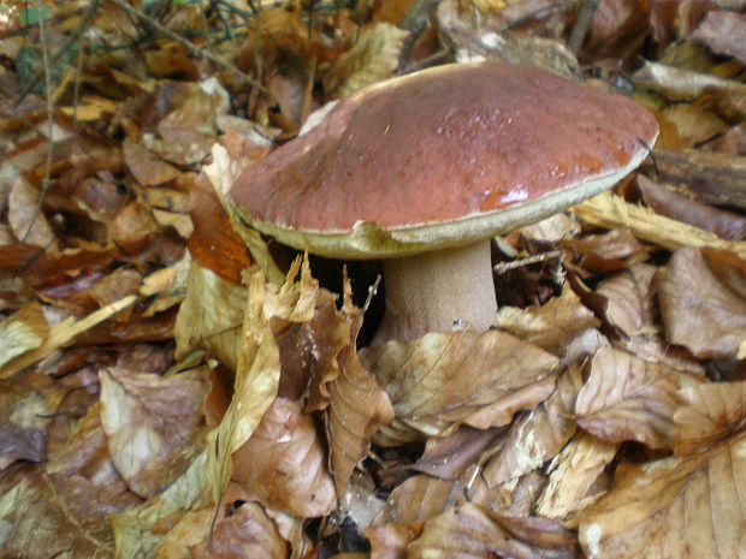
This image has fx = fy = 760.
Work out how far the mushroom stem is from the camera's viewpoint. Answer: It's about 263 mm away.
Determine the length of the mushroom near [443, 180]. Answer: Probably 119 mm.
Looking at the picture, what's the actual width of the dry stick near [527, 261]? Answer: roughly 3 mm
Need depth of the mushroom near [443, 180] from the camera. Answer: Somewhere near 205 mm.
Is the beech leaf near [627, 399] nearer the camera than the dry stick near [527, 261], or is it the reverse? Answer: Should be the beech leaf.
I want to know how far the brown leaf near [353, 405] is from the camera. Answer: That's 226 mm.
